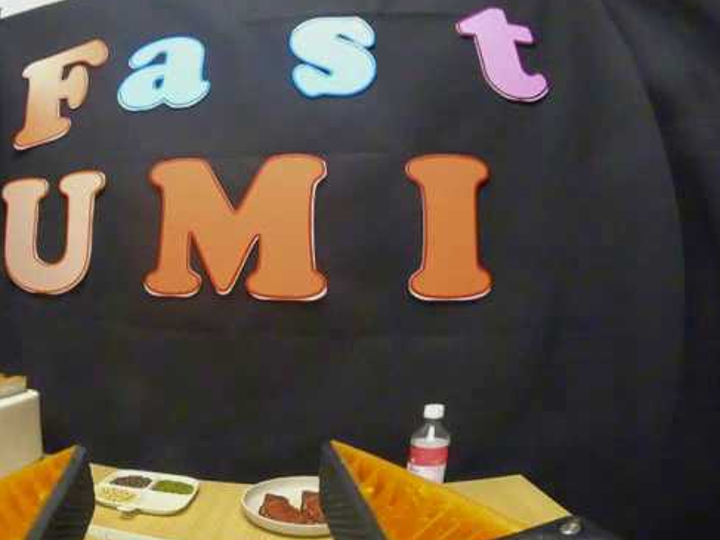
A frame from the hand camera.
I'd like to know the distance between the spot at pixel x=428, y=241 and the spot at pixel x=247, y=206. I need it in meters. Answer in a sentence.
Measured in 3D, the distance from the spot at pixel x=428, y=241 to the spot at pixel x=247, y=206 is 0.347 meters.
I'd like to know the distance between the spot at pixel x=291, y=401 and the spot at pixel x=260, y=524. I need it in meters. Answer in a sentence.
Measured in 3D, the distance from the spot at pixel x=291, y=401 to the spot at pixel x=260, y=524 is 0.302 meters.
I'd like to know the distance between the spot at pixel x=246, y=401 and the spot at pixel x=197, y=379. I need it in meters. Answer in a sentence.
Measured in 3D, the distance from the spot at pixel x=246, y=401 to the spot at pixel x=197, y=379 is 0.105 meters.
